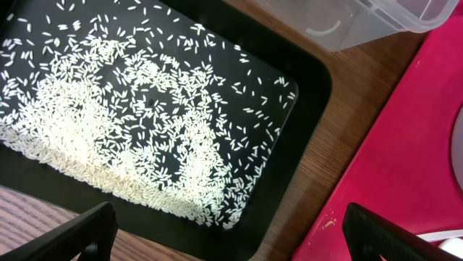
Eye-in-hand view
Could you work out how far sideways the hand has to go to line up with the black tray @ x=213, y=243? (in millimetres)
=> Left 16 mm
Tell me how much farther the gripper must advance to line up with the black tray @ x=213, y=243.
A: 74 mm
B: 110 mm
=> A
